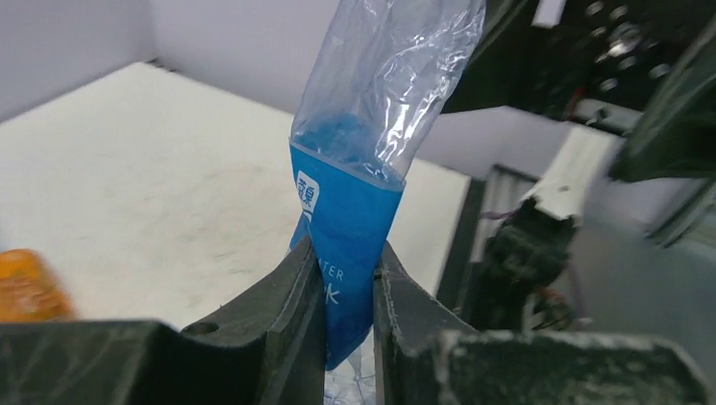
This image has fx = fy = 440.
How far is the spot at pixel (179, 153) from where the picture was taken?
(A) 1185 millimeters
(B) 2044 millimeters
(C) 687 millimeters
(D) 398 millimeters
C
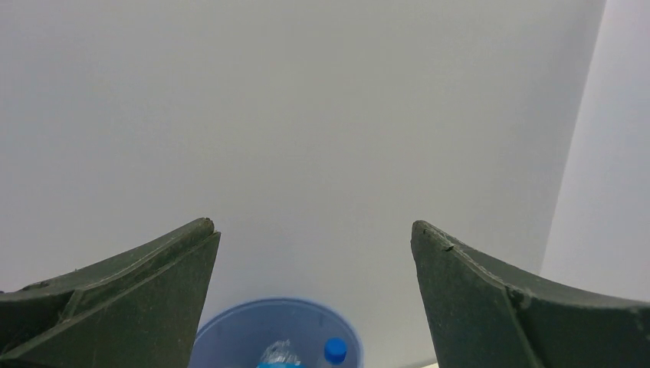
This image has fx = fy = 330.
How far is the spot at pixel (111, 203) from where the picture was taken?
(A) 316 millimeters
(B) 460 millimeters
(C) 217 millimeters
B
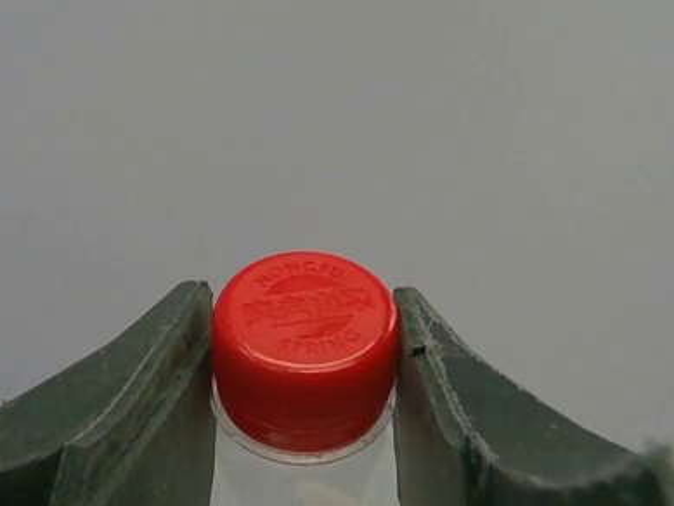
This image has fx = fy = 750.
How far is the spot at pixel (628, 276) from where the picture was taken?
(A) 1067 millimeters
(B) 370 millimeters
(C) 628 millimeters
C
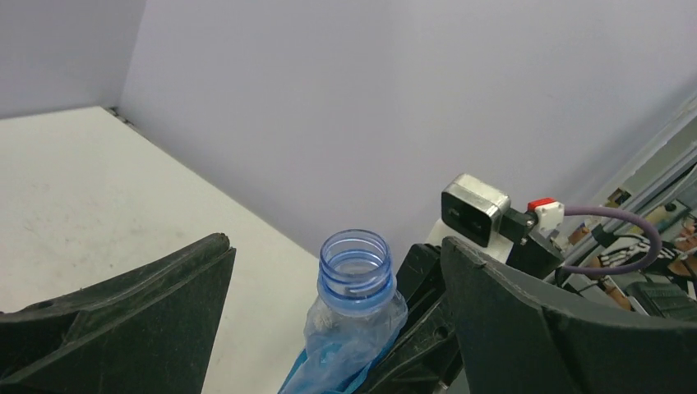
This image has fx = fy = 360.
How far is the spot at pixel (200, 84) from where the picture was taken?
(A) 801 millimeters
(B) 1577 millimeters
A
